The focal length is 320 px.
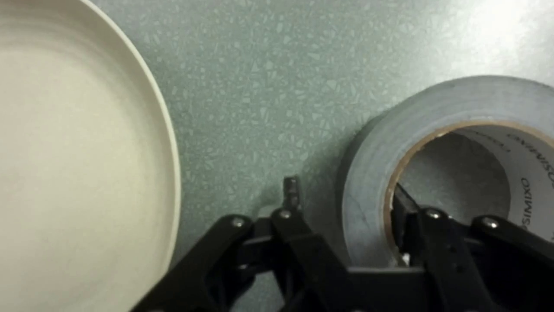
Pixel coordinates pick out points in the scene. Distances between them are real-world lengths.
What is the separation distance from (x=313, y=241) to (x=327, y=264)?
1.1 cm

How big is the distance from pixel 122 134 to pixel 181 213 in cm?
6.2

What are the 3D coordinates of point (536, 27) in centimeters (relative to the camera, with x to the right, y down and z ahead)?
(14.2, -7.1, 17.5)

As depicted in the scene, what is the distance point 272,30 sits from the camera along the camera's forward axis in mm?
193

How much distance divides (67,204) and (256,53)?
15.4 cm

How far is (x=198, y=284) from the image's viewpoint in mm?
89

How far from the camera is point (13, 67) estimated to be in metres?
0.207

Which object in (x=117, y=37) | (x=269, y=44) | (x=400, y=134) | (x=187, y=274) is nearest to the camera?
(x=187, y=274)

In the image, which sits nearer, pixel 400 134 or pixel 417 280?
pixel 417 280

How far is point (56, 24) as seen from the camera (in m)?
0.197

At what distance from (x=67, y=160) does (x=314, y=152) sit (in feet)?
0.515

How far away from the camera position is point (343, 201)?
0.142 meters

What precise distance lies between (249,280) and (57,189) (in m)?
0.158

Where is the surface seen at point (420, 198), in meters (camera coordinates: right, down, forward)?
(0.081, 0.023, 0.181)

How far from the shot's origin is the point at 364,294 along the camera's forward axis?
0.085 m

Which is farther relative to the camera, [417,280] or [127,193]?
[127,193]

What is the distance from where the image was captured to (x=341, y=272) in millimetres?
87

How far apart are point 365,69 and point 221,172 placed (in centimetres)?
10.7

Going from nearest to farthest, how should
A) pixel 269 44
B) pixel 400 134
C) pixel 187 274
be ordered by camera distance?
pixel 187 274, pixel 400 134, pixel 269 44

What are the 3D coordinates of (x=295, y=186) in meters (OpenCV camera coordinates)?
(0.008, 0.014, 0.154)

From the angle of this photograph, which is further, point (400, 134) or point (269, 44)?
point (269, 44)

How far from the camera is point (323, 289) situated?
0.079 metres

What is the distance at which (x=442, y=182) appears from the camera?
180 millimetres
